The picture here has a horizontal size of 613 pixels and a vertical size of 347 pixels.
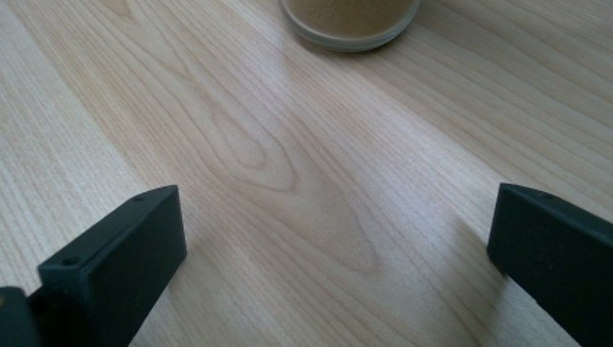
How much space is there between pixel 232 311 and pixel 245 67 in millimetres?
76

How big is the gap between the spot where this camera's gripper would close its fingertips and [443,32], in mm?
71

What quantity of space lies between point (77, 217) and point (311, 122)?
69 millimetres

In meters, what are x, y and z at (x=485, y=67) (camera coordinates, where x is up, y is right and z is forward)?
(0.036, 0.061, 0.106)

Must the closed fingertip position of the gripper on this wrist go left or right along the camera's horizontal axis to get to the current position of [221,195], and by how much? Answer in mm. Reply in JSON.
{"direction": "left", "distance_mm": 31}

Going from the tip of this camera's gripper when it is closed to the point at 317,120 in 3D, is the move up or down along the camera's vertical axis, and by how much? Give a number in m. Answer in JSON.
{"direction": "up", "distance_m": 0.023}

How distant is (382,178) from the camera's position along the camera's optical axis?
0.087 meters

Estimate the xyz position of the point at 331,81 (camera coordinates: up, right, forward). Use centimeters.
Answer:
(3.0, 0.8, 10.3)

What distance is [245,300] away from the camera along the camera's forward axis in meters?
0.073

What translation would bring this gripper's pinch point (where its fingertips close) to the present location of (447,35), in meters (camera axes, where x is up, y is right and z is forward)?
(0.056, 0.042, 0.000)

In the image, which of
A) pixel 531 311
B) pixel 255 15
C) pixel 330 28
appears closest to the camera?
pixel 531 311

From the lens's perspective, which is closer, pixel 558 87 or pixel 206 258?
pixel 206 258

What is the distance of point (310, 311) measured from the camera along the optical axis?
0.235 ft

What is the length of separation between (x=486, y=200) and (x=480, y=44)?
0.061m

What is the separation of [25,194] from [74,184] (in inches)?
0.49

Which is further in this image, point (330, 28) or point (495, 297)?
point (330, 28)

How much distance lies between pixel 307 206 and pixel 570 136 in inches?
3.24

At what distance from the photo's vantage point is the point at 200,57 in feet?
0.354

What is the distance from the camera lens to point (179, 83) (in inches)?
4.04

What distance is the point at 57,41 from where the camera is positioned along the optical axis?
111 mm

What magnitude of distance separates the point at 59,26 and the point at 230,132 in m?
0.082

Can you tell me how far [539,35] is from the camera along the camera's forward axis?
0.370ft

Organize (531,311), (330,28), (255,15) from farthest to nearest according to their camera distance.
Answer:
1. (255,15)
2. (330,28)
3. (531,311)

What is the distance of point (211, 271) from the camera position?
76 mm

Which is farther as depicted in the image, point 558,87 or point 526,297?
point 558,87

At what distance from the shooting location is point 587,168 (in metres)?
0.089

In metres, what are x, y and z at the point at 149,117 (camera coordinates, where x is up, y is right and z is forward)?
(0.017, -0.048, 0.096)
